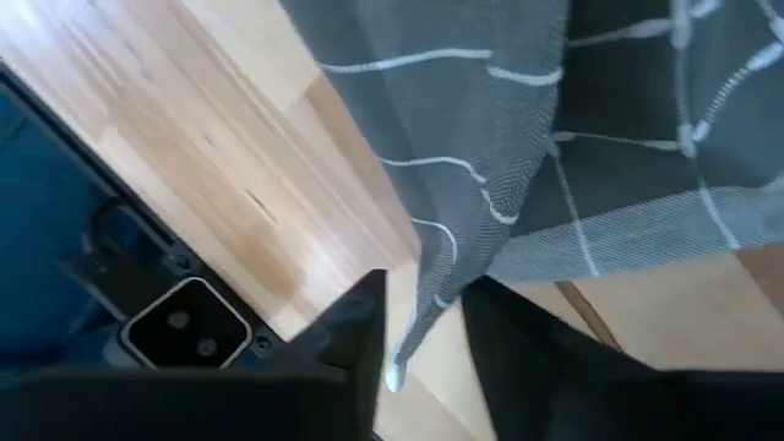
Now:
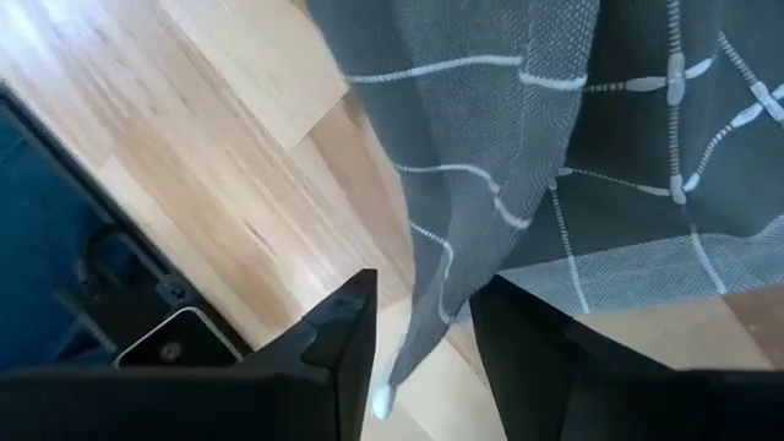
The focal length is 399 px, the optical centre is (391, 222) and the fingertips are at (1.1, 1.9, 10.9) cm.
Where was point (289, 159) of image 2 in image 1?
[287, 122]
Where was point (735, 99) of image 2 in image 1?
[751, 38]
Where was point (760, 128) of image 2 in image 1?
[781, 69]
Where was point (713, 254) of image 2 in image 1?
[724, 208]
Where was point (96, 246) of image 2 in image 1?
[101, 219]
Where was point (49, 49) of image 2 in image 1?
[37, 16]
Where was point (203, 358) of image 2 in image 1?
[212, 326]
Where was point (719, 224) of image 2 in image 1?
[731, 176]
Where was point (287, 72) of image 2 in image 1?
[281, 31]
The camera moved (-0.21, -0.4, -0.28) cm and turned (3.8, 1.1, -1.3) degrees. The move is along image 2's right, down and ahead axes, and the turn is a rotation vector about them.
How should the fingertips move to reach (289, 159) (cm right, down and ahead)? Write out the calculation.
In image 1: (287, 122)
Lens distortion: small
Corrected for the turn = (287, 122) rotated by (-3.8, -1.1, 1.3) degrees = (282, 147)
Parallax in y = 147 - 159 = -12 px
Pixels from centre = 147 - 222 = -75 px
Depth = (focal length * move down - pixels from centre * move ahead) / parallax = (399 * (-0.4) - (-75) * (-0.28)) / (-12) = (-159.6 - 21) / (-12) = -180.6 / (-12) = 15.0 cm
Right of the camera = (x - centre x) * depth / focal length = (289 - 391) * 15.0 / 399 = -3.8 cm
Down from the camera = (y - centre y) * depth / focal length = (159 - 222) * 15.0 / 399 = -2.4 cm
Offset = (right, down, depth) - fingertips = (-3.8, -2.4, 15.0) - (1.1, 1.9, 10.9) = (-4.9, -4.3, 4.1) cm
Would the fingertips close on that exact spot? no
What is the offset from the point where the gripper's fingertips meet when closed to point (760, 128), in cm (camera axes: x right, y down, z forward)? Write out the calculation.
In image 1: (781, 69)
Lens distortion: small
Corrected for the turn = (781, 69) rotated by (-3.8, -1.1, 1.3) degrees = (761, 109)
Parallax in y = 109 - 128 = -19 px
Pixels from centre = 109 - 222 = -113 px
Depth = (focal length * move down - pixels from centre * move ahead) / parallax = (399 * (-0.4) - (-113) * (-0.28)) / (-19) = (-159.6 - 31.64) / (-19) = -191.24 / (-19) = 10.1 cm
Right of the camera ~ 9.5 cm
Down from the camera ~ -2.4 cm
Offset = (right, down, depth) - fingertips = (9.5, -2.4, 10.1) - (1.1, 1.9, 10.9) = (8.4, -4.3, -0.8) cm
Would the fingertips close on that exact spot? no
